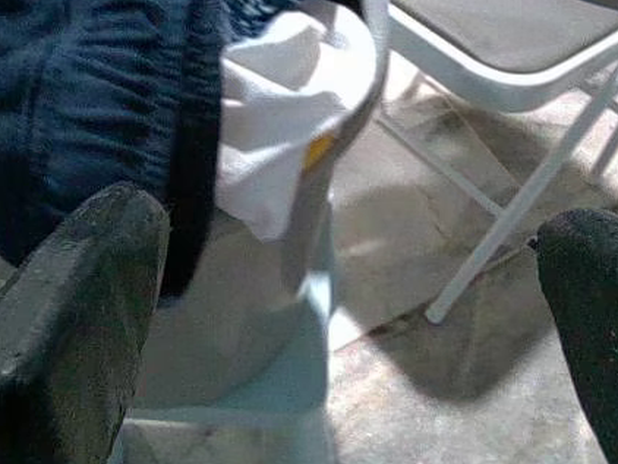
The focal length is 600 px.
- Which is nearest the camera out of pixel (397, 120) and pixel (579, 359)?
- pixel (579, 359)
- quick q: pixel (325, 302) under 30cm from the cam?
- nope
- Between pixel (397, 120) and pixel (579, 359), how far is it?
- approx. 102.0cm
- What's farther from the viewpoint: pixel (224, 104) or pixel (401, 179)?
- pixel (401, 179)
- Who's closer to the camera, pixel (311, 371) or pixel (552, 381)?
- pixel (311, 371)
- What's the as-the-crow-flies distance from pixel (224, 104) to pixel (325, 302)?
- approx. 38.9cm
